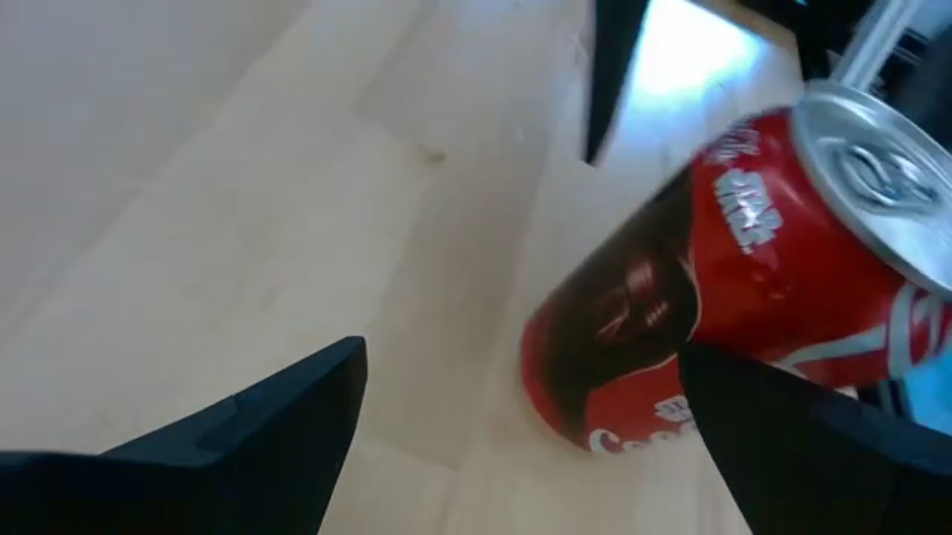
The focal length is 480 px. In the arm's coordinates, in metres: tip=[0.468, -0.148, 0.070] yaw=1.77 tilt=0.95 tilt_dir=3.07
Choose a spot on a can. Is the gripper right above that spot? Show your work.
Can: at (778, 260)
Where the gripper would land: (439, 430)
Error right in the image ≈ 0.031 m
Error up in the image ≈ 0.006 m
Image right, in the arm's axes = (cos(yaw), sin(yaw)) = (cos(1.77), sin(1.77)) = (-0.198, 0.980)
Image up, in the arm's axes = (-sin(yaw), cos(yaw)) = (-0.980, -0.198)
Move = error right * image right + error up * image up = 0.031 * (-0.198, 0.980) + 0.006 * (-0.980, -0.198) = (-0.012, 0.029) m
Goal = tip + move = (0.468, -0.148) + (-0.012, 0.029) = (0.456, -0.119) m
Distance to move = sqrt((-0.012)^2 + 0.029^2) = 0.031 m
Lined up (within 0.02 m)? 0.031 >= 0.02, so no
